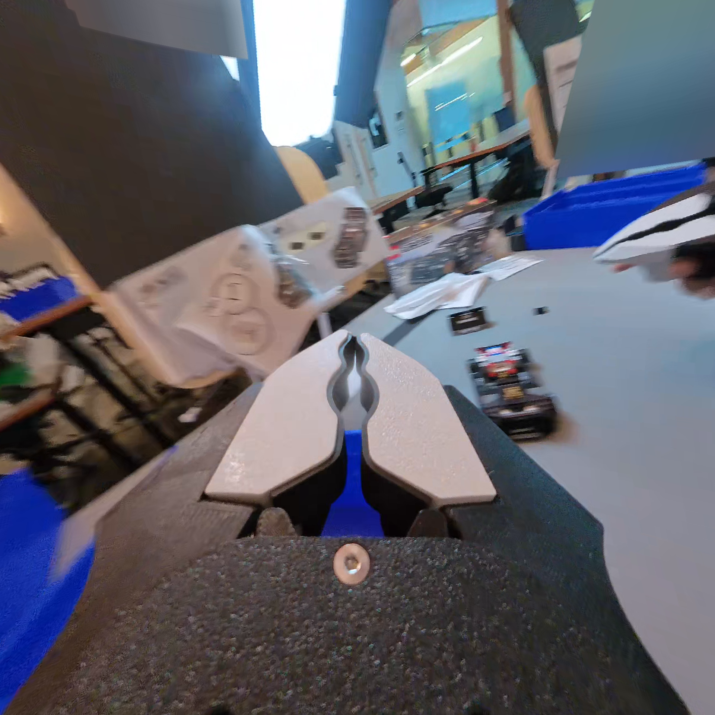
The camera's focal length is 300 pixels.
**Question:** The spot at pixel 432,504 nearer to the lens than the spot at pixel 479,361? (Y/N)
**Answer:** Y

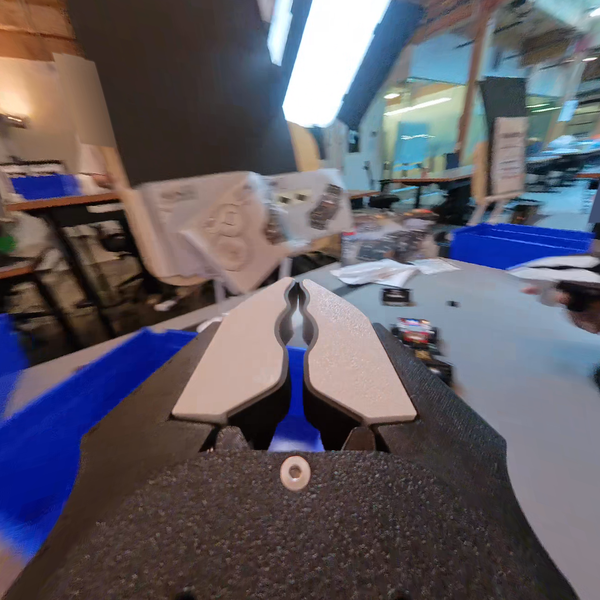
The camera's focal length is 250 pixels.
**Question:** The spot at pixel 238,335 nearer to the lens than the spot at pixel 229,11? (Y/N)
**Answer:** Y

